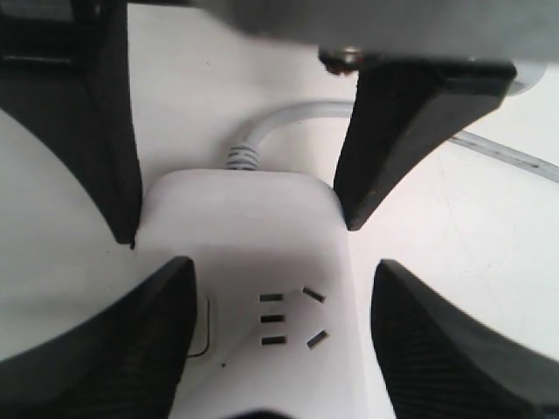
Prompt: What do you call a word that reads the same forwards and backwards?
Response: A palindrome

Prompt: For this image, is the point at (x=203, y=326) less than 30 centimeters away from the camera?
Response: Yes.

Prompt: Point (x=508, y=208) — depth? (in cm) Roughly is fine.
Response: 22

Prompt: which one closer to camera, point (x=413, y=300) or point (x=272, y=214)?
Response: point (x=413, y=300)

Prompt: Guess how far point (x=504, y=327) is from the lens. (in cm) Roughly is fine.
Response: 19

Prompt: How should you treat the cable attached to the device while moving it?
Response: Avoid pulling or snagging it

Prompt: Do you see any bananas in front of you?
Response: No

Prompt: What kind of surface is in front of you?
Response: A plain white surface

